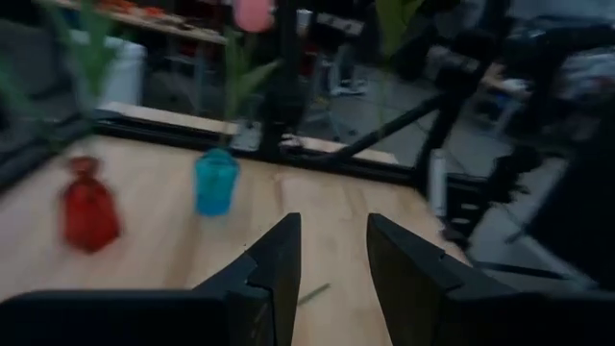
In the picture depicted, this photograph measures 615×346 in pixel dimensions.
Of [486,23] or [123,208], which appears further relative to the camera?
[486,23]

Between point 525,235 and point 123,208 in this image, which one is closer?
point 123,208

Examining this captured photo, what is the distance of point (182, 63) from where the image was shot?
3.118m

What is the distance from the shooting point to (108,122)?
25.11 inches

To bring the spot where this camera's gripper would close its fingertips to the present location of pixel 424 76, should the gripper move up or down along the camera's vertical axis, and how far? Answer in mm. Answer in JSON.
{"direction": "up", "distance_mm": 119}

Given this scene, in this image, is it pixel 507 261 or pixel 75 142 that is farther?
pixel 507 261

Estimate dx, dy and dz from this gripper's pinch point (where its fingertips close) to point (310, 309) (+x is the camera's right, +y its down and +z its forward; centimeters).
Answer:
(-0.8, 14.7, 27.6)

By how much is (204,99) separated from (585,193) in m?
3.217

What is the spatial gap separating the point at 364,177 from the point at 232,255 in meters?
0.398

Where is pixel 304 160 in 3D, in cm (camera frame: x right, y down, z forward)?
(-1.2, -3.3, 69.5)

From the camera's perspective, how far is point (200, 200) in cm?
48.3

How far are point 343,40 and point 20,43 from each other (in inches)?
173.26

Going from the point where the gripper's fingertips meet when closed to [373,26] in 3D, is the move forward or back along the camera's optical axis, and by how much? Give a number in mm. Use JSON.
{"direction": "forward", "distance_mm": 187}

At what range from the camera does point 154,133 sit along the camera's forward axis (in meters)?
0.649

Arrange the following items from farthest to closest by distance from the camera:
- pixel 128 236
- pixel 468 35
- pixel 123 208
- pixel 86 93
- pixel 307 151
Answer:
pixel 307 151 → pixel 123 208 → pixel 128 236 → pixel 86 93 → pixel 468 35

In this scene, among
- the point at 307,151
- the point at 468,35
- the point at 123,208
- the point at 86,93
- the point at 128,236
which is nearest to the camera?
the point at 468,35

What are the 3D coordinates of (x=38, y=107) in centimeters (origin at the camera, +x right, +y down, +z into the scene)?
(-200.8, -50.9, 228.4)

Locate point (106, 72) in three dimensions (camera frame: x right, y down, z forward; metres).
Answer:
(-0.232, -0.118, 0.352)

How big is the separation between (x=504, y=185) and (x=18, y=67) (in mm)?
3803

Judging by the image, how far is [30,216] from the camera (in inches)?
15.91

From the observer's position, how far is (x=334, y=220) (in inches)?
21.97

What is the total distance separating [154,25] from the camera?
2.271m

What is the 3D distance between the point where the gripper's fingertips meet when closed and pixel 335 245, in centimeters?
40.4

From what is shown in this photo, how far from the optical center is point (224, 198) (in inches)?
19.16

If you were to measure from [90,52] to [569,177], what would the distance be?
2757mm

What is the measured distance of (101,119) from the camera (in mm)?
636

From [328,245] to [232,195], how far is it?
173 mm
